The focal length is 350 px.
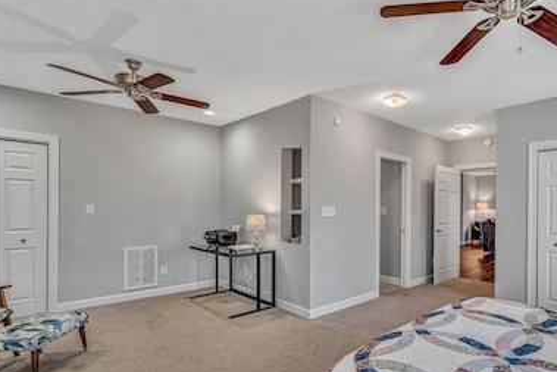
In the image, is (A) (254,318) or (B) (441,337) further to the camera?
(A) (254,318)

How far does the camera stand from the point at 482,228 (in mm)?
7782

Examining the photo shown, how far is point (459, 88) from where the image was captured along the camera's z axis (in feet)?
11.0

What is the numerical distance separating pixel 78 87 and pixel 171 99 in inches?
47.1

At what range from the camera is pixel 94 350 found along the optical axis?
3262 mm

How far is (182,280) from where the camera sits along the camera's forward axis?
5.32 metres

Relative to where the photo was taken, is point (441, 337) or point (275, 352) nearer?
point (441, 337)

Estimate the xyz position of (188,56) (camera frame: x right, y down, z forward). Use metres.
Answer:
(-0.68, -1.06, 3.20)

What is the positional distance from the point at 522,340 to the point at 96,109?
16.5 ft

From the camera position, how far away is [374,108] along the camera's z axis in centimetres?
425

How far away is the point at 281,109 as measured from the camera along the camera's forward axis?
4.43m

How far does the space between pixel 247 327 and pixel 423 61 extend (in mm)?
3068

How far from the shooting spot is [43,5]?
261 centimetres

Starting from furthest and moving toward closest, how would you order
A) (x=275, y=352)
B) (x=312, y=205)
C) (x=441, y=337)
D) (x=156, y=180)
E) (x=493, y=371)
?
(x=156, y=180), (x=312, y=205), (x=275, y=352), (x=441, y=337), (x=493, y=371)

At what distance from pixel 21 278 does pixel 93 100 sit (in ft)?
7.06

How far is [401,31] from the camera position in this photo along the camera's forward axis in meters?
2.39

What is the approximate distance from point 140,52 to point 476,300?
3.21 metres

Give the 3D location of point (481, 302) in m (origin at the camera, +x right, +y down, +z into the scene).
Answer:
(1.34, 0.76, 2.02)

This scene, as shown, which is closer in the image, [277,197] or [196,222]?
[277,197]

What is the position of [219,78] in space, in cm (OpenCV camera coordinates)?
(-51, -103, 366)

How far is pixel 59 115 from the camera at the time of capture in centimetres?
465

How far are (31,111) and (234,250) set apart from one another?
267 cm

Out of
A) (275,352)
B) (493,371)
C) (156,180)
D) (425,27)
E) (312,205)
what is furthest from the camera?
(156,180)
